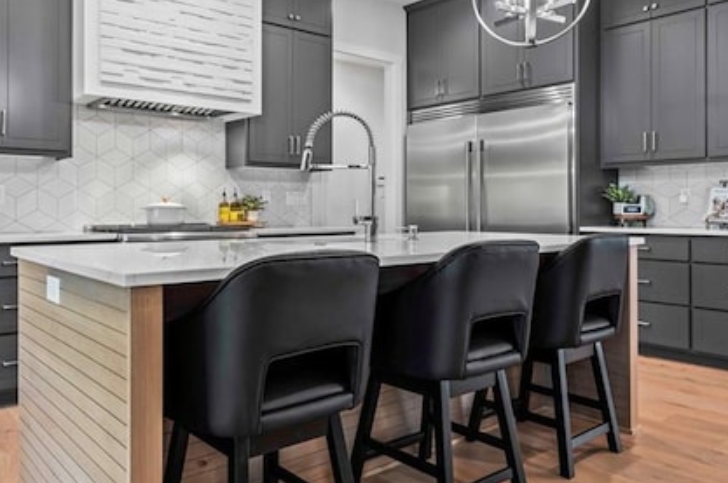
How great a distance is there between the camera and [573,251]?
2.42 metres

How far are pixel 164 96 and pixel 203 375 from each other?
2.72 m

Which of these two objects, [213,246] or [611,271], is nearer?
[213,246]

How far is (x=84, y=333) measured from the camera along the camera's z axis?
5.43ft

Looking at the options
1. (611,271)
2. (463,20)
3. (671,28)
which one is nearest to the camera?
(611,271)

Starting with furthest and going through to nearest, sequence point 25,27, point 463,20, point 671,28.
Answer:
point 463,20 → point 671,28 → point 25,27

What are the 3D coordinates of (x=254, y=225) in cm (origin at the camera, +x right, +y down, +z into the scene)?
(-76, -11, 443)

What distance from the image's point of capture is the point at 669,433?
301 centimetres

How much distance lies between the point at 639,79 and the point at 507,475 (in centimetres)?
339

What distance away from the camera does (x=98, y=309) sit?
1571 mm

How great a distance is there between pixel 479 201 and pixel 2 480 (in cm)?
384

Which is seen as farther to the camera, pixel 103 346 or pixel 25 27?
pixel 25 27

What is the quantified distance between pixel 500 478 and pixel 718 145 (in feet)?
10.1

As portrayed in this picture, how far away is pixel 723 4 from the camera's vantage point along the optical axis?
417 cm

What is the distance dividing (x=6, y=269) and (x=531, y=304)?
2477mm

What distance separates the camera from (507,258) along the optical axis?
2006 millimetres

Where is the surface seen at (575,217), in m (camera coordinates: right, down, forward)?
(1.48, -0.18, 4.64)

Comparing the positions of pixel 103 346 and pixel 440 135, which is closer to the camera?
pixel 103 346

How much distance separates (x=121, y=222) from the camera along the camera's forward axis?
410 cm

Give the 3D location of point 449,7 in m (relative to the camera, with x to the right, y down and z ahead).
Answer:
(0.73, -2.02, 5.48)

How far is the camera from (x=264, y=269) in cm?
141

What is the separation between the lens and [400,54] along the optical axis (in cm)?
583

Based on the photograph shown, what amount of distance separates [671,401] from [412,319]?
215 cm
